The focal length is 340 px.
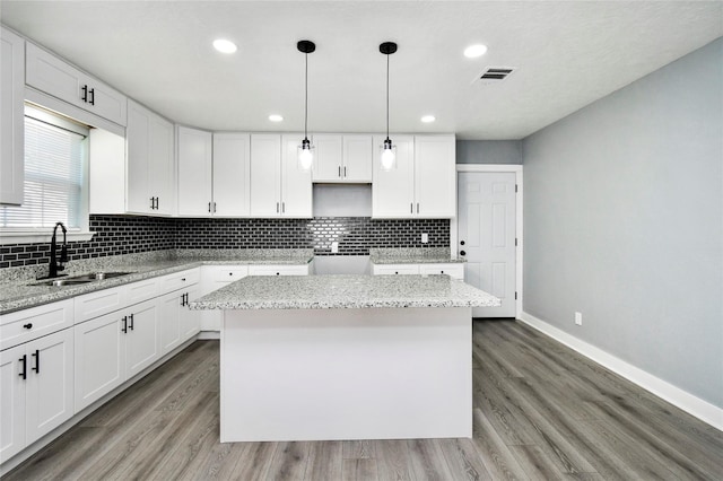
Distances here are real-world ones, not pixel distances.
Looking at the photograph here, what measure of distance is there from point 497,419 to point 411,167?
288cm

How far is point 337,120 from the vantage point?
12.1 ft

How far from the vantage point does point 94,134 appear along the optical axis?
300cm

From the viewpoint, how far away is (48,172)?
8.61 feet

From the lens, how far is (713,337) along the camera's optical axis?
222cm

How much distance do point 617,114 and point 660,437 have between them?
2.53 m

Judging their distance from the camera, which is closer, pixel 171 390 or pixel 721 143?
pixel 721 143

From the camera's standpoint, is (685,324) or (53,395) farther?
(685,324)

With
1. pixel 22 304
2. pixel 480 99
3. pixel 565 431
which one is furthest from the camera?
pixel 480 99

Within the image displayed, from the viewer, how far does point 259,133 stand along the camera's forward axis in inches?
164

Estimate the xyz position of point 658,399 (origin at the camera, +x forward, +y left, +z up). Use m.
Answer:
(2.51, -2.19, -1.17)

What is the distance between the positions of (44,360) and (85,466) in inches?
24.2

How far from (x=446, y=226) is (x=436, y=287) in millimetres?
2648

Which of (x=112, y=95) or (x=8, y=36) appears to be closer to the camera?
(x=8, y=36)

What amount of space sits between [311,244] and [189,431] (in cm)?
266

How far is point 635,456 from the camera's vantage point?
1.88 meters

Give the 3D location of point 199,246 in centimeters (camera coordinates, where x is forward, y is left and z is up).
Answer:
(441, 211, -8)

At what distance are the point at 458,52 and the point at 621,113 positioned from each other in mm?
1728

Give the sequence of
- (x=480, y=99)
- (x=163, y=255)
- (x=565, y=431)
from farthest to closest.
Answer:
(x=163, y=255) > (x=480, y=99) > (x=565, y=431)

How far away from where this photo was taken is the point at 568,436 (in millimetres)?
2062

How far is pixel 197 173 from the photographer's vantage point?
4012mm

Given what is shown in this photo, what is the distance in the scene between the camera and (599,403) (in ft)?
8.03

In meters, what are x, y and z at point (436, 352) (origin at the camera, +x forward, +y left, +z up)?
(2.00, -0.44, -0.66)
